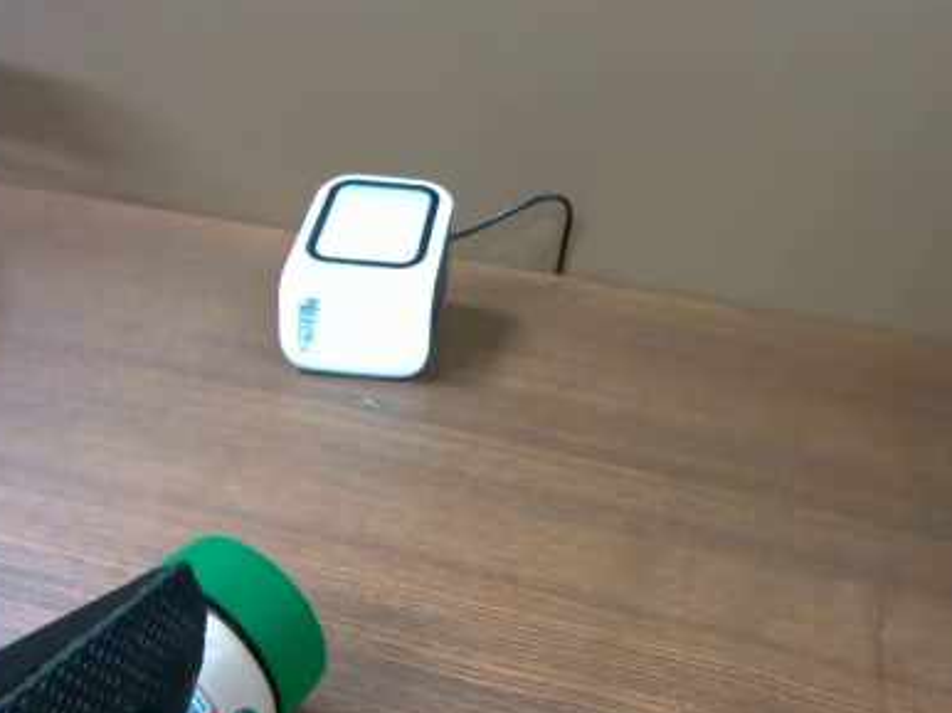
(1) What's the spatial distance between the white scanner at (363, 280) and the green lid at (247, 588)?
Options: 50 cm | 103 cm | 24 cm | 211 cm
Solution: 24 cm
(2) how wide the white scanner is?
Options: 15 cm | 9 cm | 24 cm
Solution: 9 cm
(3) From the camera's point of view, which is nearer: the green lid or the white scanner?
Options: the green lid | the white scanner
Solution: the green lid
